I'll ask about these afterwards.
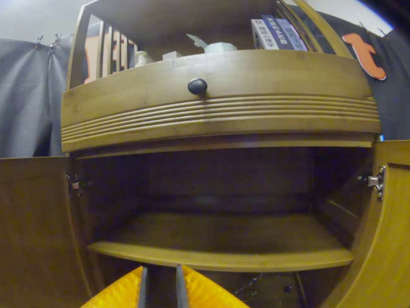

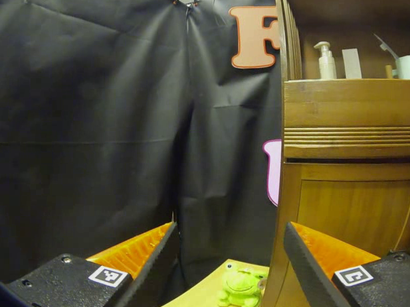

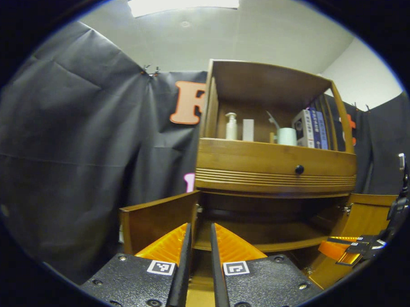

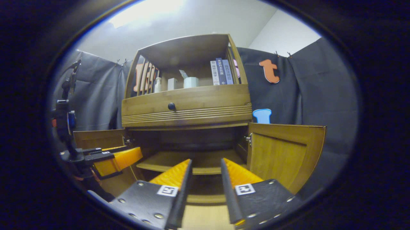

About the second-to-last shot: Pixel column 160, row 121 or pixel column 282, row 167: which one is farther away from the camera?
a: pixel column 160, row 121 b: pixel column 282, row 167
a
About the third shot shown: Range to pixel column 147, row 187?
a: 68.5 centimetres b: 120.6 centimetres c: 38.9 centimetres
a
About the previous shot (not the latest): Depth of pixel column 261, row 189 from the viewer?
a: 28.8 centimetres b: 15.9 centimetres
a
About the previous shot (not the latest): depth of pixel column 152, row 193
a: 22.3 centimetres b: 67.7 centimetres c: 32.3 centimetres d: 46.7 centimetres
b
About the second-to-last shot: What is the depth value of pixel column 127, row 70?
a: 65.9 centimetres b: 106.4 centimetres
a
